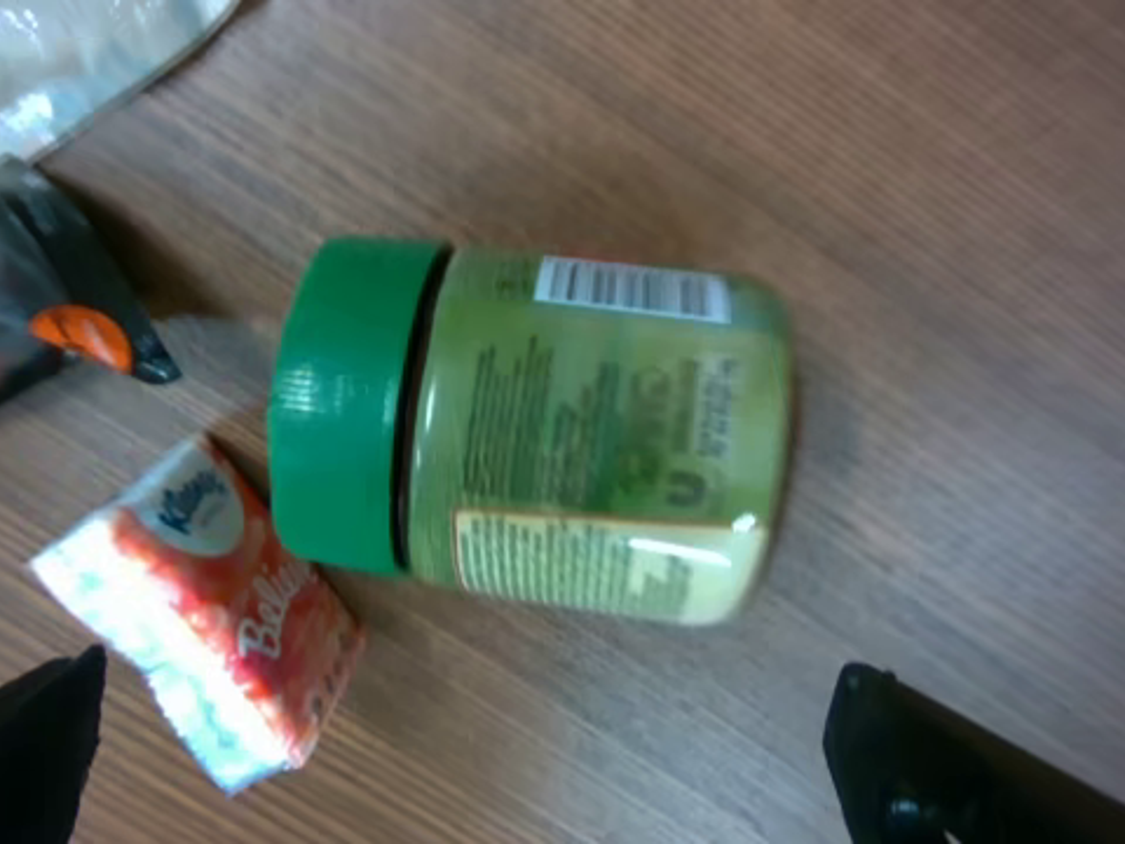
For the jar near (528, 420), the width is 55 millimeters.
The camera sees the jar near (528, 420) at a depth of 112 millimeters.
Measured along its longest side, the jar near (528, 420) is about 78 millimeters.
